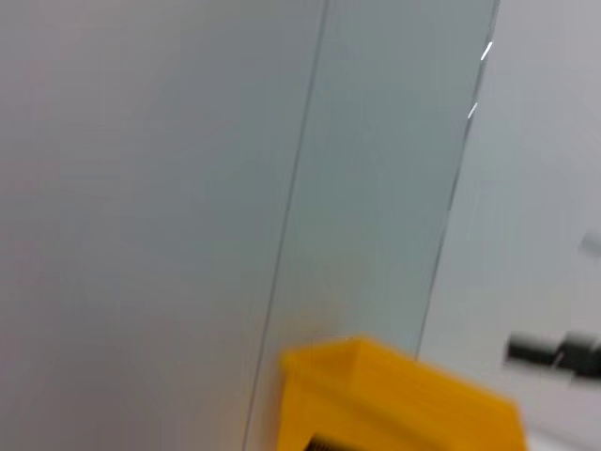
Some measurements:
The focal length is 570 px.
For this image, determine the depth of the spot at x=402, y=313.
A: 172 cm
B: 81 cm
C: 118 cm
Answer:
B
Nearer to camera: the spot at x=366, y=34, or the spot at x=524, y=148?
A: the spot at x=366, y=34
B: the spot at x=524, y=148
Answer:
A
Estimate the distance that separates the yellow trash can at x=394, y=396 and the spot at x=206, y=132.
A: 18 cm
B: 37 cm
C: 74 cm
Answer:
B
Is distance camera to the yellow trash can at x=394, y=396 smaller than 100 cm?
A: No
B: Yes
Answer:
B
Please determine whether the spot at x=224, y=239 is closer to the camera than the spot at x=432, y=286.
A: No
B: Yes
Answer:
B
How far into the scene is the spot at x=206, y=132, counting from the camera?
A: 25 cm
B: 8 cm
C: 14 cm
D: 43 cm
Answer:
D
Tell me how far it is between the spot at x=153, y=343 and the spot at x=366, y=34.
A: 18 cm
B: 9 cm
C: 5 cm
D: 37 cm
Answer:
D
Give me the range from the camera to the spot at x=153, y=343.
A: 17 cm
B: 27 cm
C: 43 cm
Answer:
C
